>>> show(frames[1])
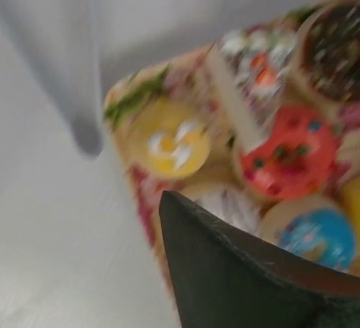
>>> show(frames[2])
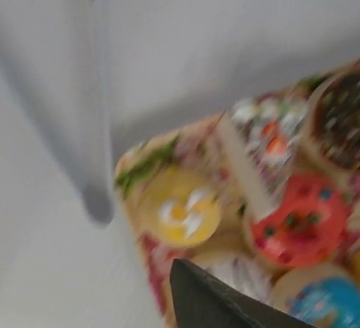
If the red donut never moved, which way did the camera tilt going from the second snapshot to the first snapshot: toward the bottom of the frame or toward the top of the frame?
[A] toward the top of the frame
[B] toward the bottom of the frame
B
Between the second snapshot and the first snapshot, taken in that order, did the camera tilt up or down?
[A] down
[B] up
A
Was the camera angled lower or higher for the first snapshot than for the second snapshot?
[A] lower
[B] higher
A
